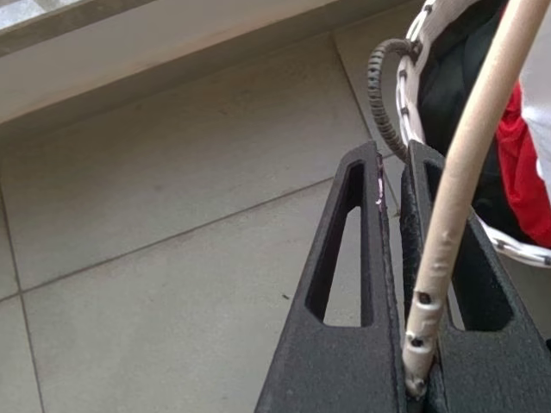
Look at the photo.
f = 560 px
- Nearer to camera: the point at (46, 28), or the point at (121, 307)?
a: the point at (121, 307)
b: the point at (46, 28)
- b
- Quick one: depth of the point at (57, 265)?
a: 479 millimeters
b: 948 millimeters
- b
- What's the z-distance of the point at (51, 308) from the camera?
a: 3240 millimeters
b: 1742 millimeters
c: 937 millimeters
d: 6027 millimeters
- c
